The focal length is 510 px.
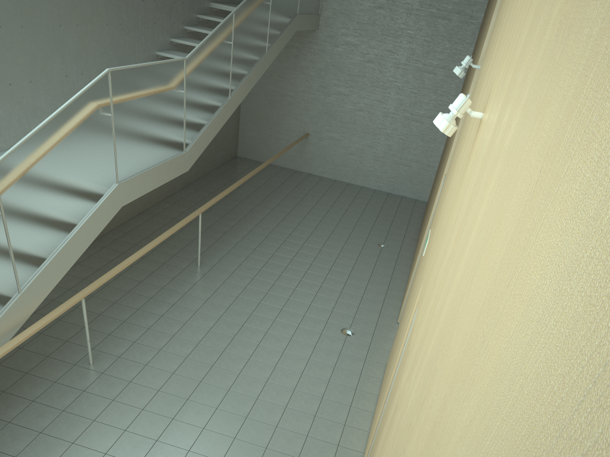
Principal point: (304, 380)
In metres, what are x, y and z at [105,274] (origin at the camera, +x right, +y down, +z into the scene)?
(-2.06, -1.09, 5.24)

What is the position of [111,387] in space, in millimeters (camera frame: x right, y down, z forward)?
(-1982, 80, 5172)

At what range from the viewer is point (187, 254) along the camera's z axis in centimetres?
775

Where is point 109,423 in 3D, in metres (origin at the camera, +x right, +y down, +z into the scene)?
(-1.85, 0.41, 4.78)

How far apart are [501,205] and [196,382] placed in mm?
4630

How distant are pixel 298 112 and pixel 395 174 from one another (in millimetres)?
2579

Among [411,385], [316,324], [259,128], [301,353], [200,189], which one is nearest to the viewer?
[411,385]

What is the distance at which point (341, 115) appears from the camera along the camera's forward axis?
36.6 ft

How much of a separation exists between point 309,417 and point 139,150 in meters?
3.35

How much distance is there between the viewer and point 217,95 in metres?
6.79

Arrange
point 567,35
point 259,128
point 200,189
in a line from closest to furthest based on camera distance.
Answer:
point 567,35
point 200,189
point 259,128

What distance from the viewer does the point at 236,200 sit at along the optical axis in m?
9.91

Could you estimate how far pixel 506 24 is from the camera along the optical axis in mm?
2681

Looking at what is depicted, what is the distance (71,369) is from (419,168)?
9123mm

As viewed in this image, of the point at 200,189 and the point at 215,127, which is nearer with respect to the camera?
the point at 215,127

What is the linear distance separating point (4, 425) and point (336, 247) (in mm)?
6039

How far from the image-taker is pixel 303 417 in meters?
5.27

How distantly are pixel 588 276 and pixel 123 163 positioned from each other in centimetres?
553

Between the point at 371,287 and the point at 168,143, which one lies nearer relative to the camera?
the point at 168,143

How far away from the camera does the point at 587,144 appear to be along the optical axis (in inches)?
23.9

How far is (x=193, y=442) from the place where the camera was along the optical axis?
4.76 metres

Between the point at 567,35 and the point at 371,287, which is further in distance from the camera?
the point at 371,287

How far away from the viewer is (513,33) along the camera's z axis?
2.08m
